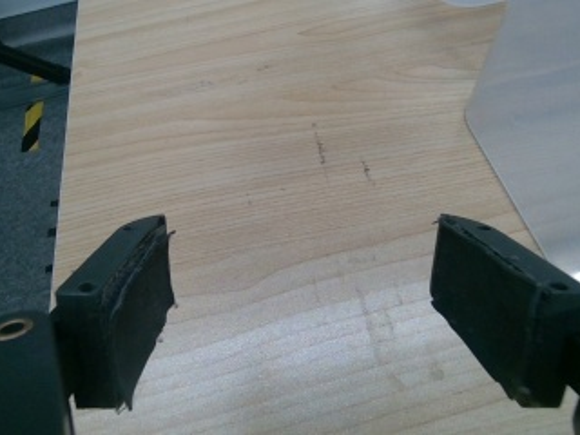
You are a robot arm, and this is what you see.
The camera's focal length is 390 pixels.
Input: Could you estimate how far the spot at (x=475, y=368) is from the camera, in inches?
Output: Roughly 6.4 inches
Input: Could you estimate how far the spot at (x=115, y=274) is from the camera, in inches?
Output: Roughly 2.8 inches
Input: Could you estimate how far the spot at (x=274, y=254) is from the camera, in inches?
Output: Roughly 7.6 inches
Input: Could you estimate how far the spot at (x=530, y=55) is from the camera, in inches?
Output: Roughly 6.4 inches
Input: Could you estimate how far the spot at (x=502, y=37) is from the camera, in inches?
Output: Roughly 7.0 inches
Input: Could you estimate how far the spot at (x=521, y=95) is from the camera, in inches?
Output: Roughly 6.9 inches
